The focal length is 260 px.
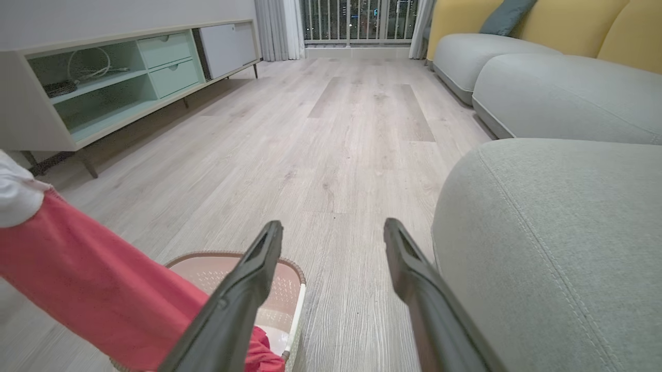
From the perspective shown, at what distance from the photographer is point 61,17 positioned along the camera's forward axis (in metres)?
1.081

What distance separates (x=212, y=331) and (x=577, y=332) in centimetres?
29.0

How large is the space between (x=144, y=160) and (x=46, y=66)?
54.3cm

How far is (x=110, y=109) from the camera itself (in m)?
1.328

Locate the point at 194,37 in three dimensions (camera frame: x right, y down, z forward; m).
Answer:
(-0.877, -0.959, 1.635)

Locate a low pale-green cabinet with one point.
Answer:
[103, 88]

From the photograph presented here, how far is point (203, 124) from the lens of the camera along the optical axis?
5.334 ft

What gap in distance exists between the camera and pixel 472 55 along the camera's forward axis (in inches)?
63.46

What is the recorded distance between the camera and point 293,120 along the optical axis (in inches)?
64.56

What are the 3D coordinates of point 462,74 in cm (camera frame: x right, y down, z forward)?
(88.7, -75.0, 171.1)

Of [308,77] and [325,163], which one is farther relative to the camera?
[308,77]

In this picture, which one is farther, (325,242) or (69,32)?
(69,32)

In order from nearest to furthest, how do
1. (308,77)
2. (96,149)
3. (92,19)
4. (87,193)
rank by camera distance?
(87,193) < (92,19) < (96,149) < (308,77)

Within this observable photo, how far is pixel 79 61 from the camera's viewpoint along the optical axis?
47.12 inches

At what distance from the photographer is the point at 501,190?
0.365 metres

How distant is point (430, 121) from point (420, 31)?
245.7 cm

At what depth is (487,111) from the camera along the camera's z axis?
134.4cm

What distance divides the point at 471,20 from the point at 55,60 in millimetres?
3090
